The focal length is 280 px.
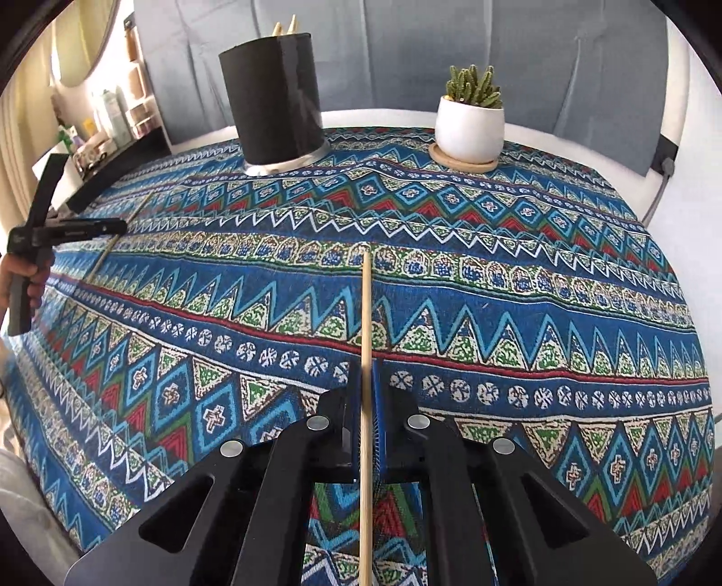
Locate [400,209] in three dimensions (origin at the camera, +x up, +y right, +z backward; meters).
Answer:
(0.074, 0.033, -0.216)

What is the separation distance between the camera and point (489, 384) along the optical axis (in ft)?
0.402

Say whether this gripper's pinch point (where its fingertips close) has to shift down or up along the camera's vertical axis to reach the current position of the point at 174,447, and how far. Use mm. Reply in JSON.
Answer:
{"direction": "down", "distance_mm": 42}

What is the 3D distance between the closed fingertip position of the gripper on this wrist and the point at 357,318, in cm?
3.6

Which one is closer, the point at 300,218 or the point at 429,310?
the point at 429,310

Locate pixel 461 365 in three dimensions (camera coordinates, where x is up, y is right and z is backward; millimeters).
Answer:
(-33, 51, -131)

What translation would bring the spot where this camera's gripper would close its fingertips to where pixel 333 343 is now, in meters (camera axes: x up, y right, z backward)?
(0.014, -0.015, -0.016)

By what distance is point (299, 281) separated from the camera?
17.5cm

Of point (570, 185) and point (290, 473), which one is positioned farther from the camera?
point (570, 185)

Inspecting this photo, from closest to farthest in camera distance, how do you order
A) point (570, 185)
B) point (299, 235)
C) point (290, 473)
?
point (290, 473)
point (299, 235)
point (570, 185)

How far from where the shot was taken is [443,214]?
21.1 cm

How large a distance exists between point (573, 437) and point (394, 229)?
180 mm

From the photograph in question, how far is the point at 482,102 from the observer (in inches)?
8.36

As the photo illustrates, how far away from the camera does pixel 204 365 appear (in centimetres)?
14.0

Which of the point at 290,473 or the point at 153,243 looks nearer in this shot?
the point at 290,473

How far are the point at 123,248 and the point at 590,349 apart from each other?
1.461 feet

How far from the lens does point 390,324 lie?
5.92 inches

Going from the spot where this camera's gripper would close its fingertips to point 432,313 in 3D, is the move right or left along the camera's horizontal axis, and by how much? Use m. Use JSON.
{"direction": "right", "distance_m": 0.039}

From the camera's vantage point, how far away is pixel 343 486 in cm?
9.9

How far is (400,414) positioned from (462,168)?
0.264 meters

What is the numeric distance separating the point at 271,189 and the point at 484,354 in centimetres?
24.5

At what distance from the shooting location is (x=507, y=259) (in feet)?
0.571

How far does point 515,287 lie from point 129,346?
27.1cm

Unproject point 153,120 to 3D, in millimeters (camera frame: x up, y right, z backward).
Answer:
(498, -570, -481)

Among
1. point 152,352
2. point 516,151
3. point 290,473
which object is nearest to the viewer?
point 290,473

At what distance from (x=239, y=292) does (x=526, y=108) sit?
0.522 metres

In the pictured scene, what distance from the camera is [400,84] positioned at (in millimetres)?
375
